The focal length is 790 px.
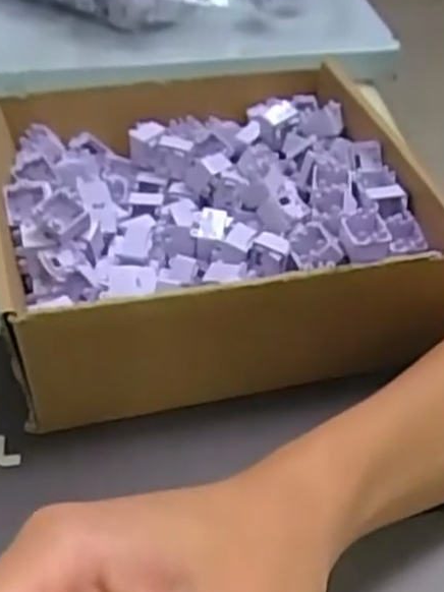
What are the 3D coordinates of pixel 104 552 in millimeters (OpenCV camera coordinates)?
(-28, 61, 186)

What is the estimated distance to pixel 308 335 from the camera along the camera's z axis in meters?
0.354

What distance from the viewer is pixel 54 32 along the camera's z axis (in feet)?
2.100

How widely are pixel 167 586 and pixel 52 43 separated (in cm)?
53.6

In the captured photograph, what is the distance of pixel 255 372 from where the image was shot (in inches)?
14.20

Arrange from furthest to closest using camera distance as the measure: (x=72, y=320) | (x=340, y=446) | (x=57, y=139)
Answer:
(x=57, y=139), (x=72, y=320), (x=340, y=446)

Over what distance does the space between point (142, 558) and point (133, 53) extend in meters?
0.481

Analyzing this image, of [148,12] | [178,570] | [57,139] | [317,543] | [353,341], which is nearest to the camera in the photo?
[178,570]

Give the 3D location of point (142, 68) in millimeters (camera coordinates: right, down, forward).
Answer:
(-56, -162, 596)

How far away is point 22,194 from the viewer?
414 mm

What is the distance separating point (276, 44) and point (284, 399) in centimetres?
33.9

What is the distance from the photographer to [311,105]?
483mm

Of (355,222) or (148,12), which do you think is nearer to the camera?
(355,222)

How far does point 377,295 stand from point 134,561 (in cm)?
19.5

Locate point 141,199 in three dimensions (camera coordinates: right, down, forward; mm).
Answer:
(-45, -53, 460)

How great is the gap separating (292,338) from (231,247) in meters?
0.068

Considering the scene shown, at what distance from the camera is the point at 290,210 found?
410 mm

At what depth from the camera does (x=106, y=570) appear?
186mm

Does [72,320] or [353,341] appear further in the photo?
[353,341]

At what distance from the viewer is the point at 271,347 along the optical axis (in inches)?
13.89

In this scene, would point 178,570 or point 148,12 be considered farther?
point 148,12

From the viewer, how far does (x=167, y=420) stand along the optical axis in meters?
0.362

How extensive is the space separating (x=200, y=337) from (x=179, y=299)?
0.024m
